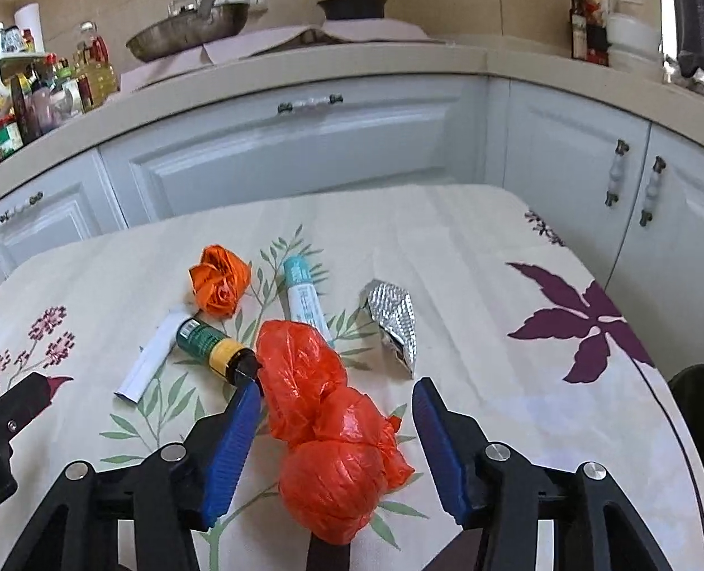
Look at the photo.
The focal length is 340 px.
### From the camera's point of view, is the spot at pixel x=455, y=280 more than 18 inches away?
no

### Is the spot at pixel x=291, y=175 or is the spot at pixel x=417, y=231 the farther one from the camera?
the spot at pixel x=291, y=175

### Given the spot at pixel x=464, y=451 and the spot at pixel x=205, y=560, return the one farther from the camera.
the spot at pixel x=205, y=560

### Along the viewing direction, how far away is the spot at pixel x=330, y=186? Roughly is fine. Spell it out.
twenty-six inches

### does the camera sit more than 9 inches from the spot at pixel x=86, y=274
yes

